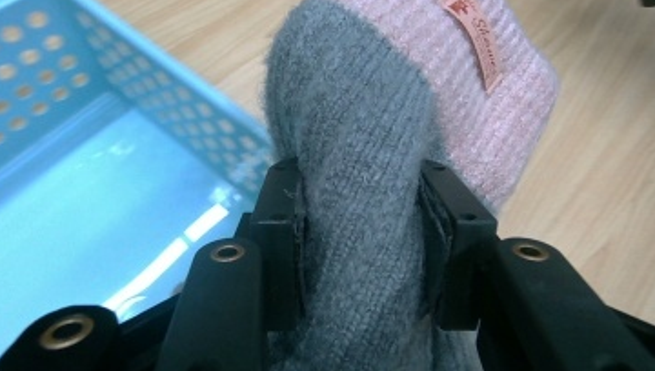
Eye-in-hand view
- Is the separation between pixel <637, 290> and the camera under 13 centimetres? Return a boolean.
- False
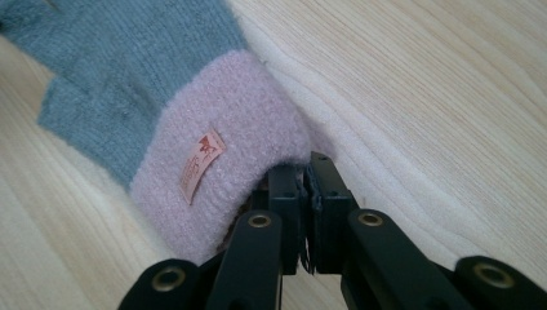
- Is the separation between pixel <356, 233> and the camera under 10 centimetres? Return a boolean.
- True
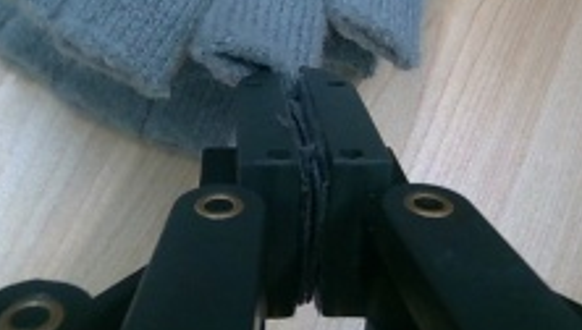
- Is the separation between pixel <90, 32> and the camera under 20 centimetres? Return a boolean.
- True
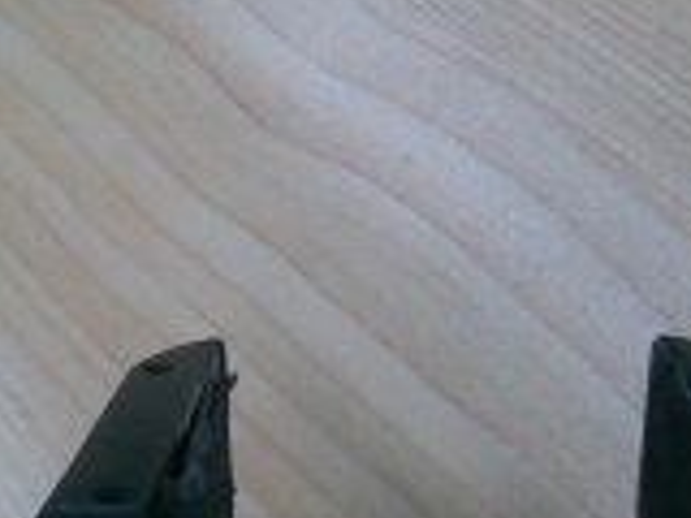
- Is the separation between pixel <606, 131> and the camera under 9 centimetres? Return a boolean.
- False
